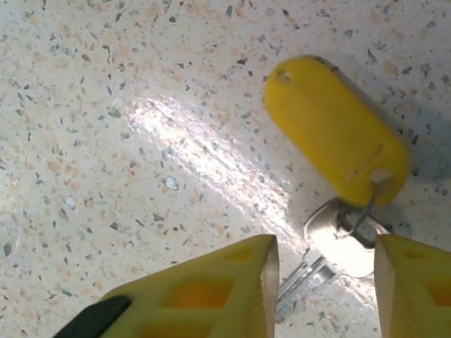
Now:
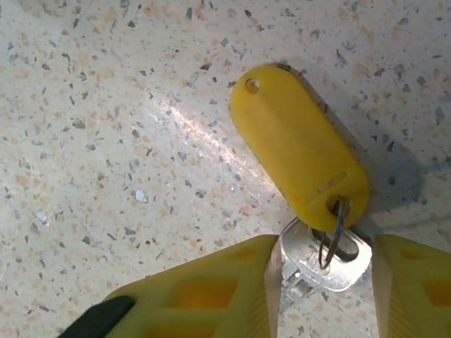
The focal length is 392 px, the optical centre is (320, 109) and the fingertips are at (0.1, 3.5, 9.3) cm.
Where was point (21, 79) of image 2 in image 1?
[60, 68]
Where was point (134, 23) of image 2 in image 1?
[175, 19]
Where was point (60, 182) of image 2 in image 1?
[92, 169]
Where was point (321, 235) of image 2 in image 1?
[344, 222]
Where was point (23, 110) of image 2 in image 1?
[60, 98]
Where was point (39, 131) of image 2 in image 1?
[74, 119]
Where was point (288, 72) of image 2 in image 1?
[323, 65]
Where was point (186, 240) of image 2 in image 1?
[213, 227]
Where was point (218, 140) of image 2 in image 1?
[250, 130]
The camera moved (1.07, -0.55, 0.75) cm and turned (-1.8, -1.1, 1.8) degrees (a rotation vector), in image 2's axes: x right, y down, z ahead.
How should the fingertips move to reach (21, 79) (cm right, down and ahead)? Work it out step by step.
Same point in image 1: (60, 68)
Lens distortion: small
With the camera's turn undone = (60, 68) rotated by (1.8, 1.1, -1.8) degrees = (69, 64)
Parallax in x = 69 - 21 = 48 px
Pixels from centre = 69 - 320 = -251 px
Depth = (focal length * move right - pixels from centre * move ahead) / parallax = (392 * 1.07 - (-251) * 0.75) / 48 = (419.44 - (-188.25)) / 48 = 607.69 / 48 = 12.7 cm
Right of the camera: about -9.9 cm
Down from the camera: about -1.0 cm
From the fingertips = (right, down, depth) - fingertips = (-9.9, -1.0, 12.7) - (0.1, 3.5, 9.3) = (-10.0, -4.5, 3.4) cm
Between the fingers? no
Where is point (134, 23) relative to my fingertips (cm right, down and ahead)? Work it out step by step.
Same point in image 1: (175, 19)
Lens distortion: small
With the camera's turn undone = (175, 19) rotated by (1.8, 1.1, -1.8) degrees = (179, 11)
Parallax in x = 179 - 134 = 45 px
Pixels from centre = 179 - 320 = -141 px
Depth = (focal length * move right - pixels from centre * move ahead) / parallax = (392 * 1.07 - (-141) * 0.75) / 45 = (419.44 - (-105.75)) / 45 = 525.19 / 45 = 11.7 cm
Right of the camera = (x - centre x) * depth / focal length = (134 - 320) * 11.7 / 392 = -5.6 cm
Down from the camera = (y - centre y) * depth / focal length = (23 - 109) * 11.7 / 392 = -2.6 cm
From the fingertips = (right, down, depth) - fingertips = (-5.6, -2.6, 11.7) - (0.1, 3.5, 9.3) = (-5.7, -6.1, 2.4) cm
Between the fingers? no
